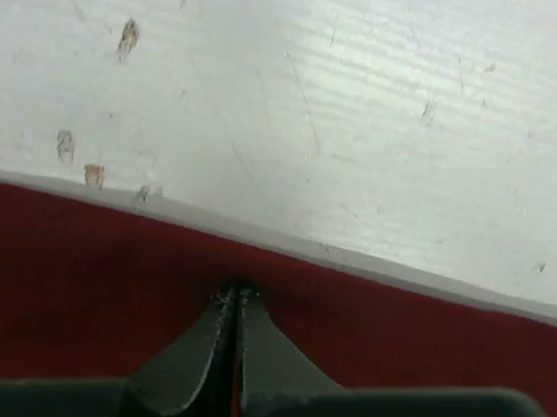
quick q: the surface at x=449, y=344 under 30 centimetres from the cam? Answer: yes
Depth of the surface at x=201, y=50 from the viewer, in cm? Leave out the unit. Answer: 12.8
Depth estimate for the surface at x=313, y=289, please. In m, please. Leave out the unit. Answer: 0.147
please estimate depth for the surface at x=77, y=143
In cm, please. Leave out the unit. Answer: 13.2
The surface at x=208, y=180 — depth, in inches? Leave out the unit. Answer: 5.4
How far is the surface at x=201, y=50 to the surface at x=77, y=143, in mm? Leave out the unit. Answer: 41
